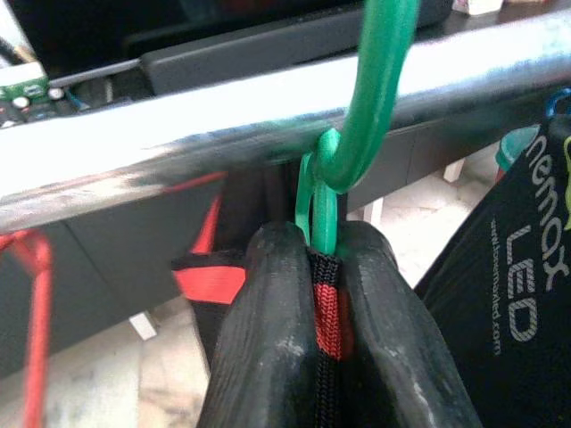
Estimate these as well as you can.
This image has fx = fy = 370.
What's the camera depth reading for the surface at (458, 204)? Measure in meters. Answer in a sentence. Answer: The camera is 1.173 m from the surface at (458, 204).
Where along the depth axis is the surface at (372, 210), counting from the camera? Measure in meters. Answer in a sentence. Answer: That's 1.077 m.
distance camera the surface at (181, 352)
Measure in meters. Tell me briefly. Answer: About 0.867 m from the camera.
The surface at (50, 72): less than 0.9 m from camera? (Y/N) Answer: Y.
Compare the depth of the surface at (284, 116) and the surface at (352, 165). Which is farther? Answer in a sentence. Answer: The surface at (284, 116) is more distant.
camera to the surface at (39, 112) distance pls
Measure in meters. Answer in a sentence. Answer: The depth is 0.622 m.
